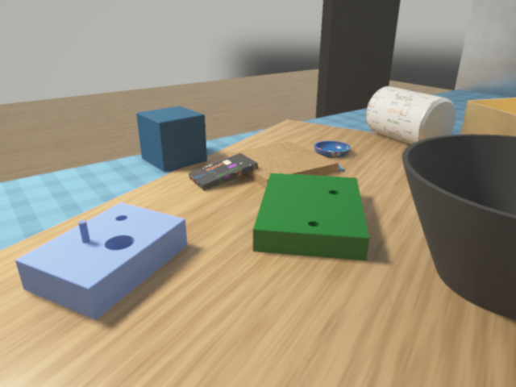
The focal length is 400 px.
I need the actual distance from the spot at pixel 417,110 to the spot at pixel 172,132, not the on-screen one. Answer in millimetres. around 331 mm
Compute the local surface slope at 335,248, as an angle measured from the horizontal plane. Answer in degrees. around 90°
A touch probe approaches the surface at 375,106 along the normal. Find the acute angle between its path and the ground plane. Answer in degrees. around 19°
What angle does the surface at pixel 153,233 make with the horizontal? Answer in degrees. around 0°
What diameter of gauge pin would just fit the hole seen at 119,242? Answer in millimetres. around 22 mm
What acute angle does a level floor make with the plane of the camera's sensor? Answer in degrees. around 65°
